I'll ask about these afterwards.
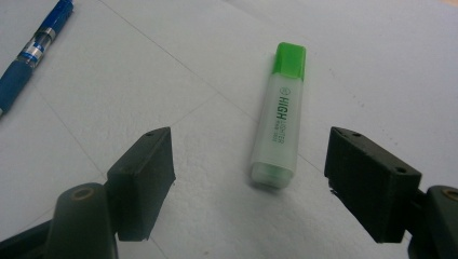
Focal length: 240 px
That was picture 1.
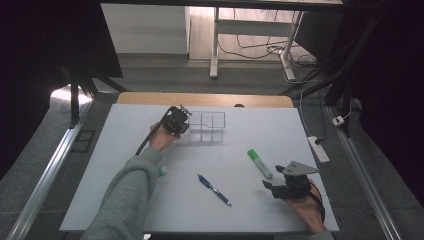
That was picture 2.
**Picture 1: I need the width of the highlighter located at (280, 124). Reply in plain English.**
Something like 2.4 cm.

